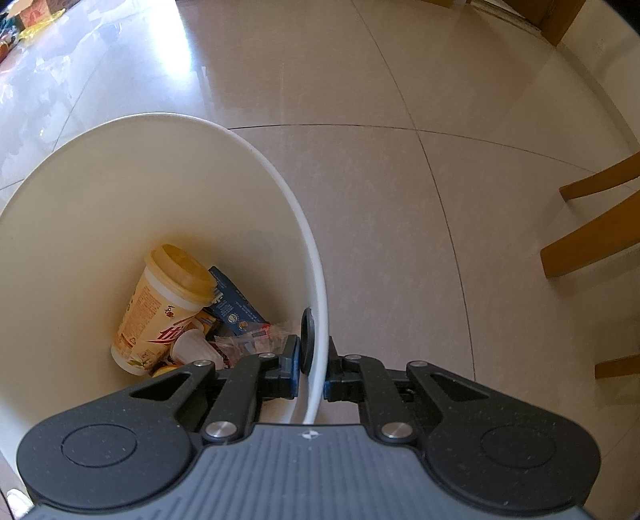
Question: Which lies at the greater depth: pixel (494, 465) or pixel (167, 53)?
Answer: I think pixel (167, 53).

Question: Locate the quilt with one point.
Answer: This photo doesn't show any quilt.

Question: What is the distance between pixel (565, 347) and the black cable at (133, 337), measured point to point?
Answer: I can't tell, because I don't see any black cable.

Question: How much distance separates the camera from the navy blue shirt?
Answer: I don't see any navy blue shirt in this image.

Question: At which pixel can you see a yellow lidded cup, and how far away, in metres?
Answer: (164, 303), 0.218 metres

